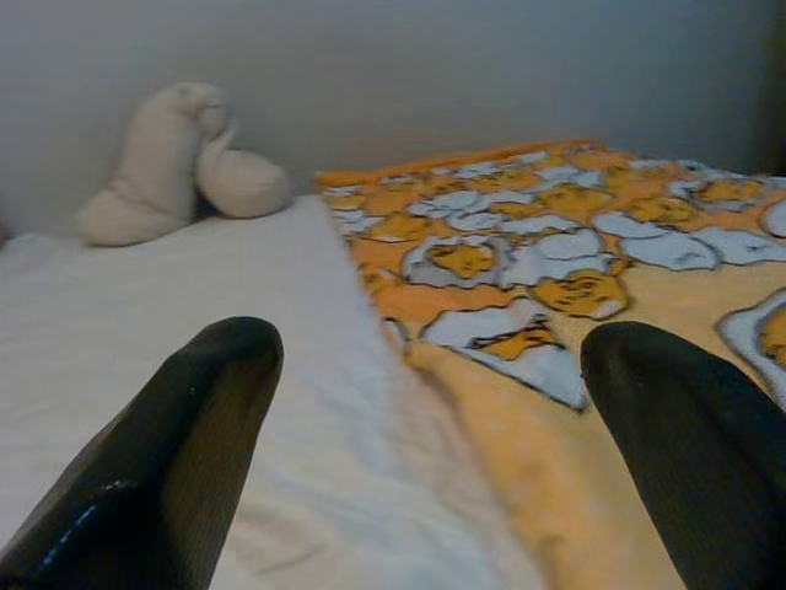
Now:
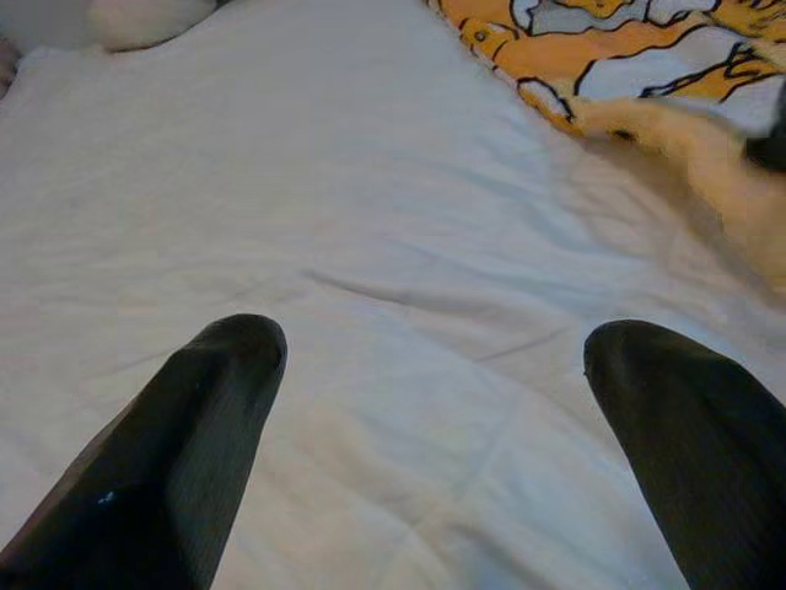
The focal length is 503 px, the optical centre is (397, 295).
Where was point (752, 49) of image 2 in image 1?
[546, 320]
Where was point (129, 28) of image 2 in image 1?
[105, 231]
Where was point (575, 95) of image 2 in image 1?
[419, 337]
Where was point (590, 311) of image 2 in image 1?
[365, 532]
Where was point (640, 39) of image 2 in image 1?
[485, 298]
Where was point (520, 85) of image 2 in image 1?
[383, 322]
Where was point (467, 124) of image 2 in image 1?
[336, 349]
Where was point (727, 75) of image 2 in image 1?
[525, 337]
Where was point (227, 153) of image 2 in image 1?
[137, 347]
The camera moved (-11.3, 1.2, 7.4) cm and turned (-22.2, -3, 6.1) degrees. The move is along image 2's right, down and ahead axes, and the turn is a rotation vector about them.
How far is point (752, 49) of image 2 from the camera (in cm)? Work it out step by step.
Same point in image 1: (546, 320)
Lens distortion: small
Without the rotation = (546, 320) rotated by (22.2, 3, -6.1) degrees = (577, 98)
Shift in x = 577 - 752 = -175 px
Pixels from centre = 577 - 397 = 180 px
Depth = (focal length * move right - pixels from centre * move ahead) / shift = (503 * (-11.3) - 180 * 7.4) / (-175) = (-5683.9 - 1332) / (-175) = -7015.9 / (-175) = 40.1 cm
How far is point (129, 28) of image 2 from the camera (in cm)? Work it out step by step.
Same point in image 1: (105, 231)
Lens distortion: small
Without the rotation = (105, 231) rotated by (22.2, 3, -6.1) degrees = (90, 53)
Shift in x = 90 - 129 = -39 px
Pixels from centre = 90 - 397 = -307 px
Depth = (focal length * move right - pixels from centre * move ahead) / shift = (503 * (-11.3) - (-307) * 7.4) / (-39) = (-5683.9 - (-2271.8)) / (-39) = -3412.1 / (-39) = 87.5 cm
